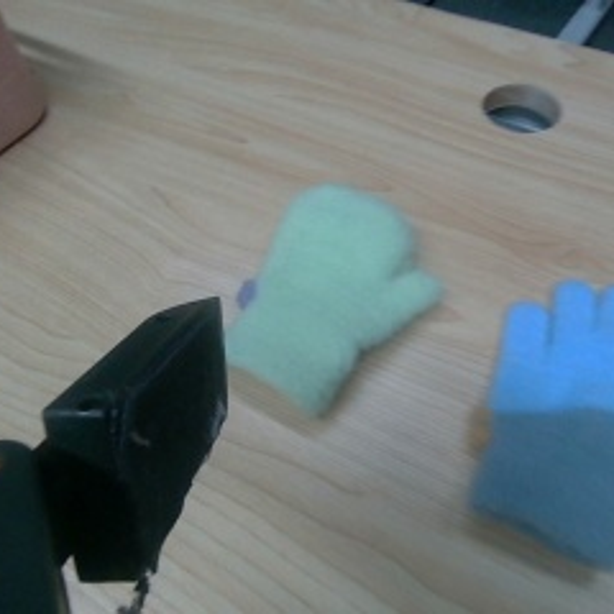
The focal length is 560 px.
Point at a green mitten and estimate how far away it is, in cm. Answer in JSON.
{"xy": [346, 287], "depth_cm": 24.9}
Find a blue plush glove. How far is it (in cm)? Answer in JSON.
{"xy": [571, 454], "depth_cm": 21.0}
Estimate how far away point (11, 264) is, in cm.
28.5
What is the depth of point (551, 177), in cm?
31.6
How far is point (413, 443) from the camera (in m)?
0.23
